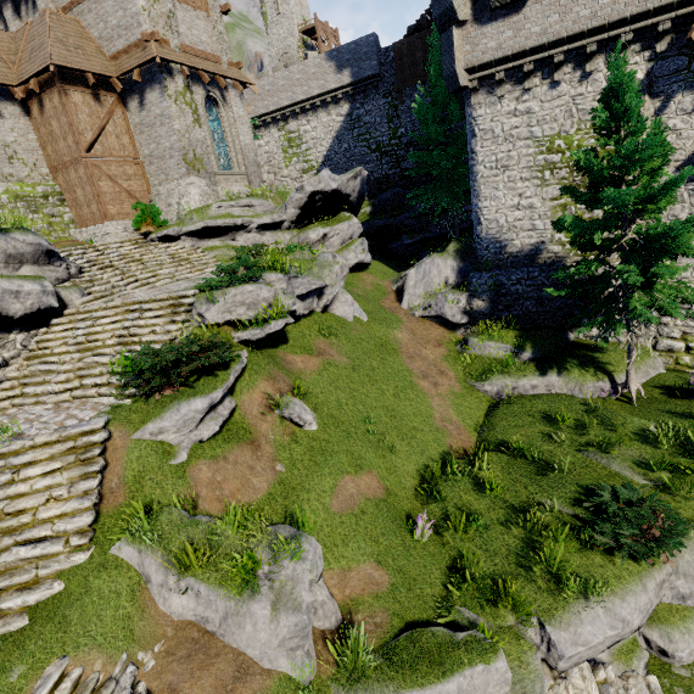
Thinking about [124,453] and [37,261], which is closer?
[124,453]

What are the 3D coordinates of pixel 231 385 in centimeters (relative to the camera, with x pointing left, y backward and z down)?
(309, -1041, 101)

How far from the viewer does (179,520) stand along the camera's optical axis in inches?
289

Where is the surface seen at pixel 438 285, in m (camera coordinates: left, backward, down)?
(-4.38, -18.62, -2.96)

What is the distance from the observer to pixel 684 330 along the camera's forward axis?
50.0 feet

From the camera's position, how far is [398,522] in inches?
396

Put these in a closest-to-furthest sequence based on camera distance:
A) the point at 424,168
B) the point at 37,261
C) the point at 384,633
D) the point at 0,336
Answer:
the point at 384,633, the point at 0,336, the point at 37,261, the point at 424,168

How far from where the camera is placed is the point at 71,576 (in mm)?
6555

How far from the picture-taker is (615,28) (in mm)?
13106

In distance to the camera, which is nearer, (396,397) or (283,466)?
(283,466)

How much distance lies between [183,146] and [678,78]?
66.3 ft

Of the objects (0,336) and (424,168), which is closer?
(0,336)

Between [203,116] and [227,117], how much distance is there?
176cm

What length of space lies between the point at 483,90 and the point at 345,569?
57.7 feet

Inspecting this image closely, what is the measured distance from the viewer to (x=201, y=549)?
683 cm

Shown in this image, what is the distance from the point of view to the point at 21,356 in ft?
37.5

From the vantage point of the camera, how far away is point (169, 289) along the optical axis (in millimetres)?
13455

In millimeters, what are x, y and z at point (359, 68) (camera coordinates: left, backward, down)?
(-935, -28562, -20834)

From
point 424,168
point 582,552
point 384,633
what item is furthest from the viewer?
point 424,168

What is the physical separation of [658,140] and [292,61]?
51.4 meters

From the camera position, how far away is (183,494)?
8026 mm

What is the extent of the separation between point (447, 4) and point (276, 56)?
4977 cm

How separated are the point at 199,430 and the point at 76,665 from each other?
13.9 ft
